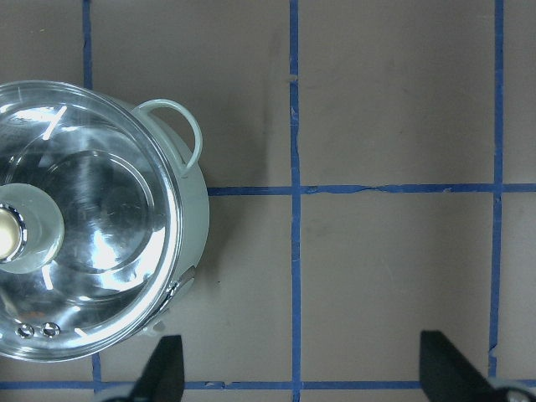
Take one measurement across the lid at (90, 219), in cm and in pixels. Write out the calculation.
True span: about 23.0 cm
Opposite edges: (90, 91), (90, 353)
Span in pixels = 353 - 91 = 262 px
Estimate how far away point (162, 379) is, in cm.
11.8
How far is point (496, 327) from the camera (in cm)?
46.1
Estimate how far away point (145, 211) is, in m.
0.421
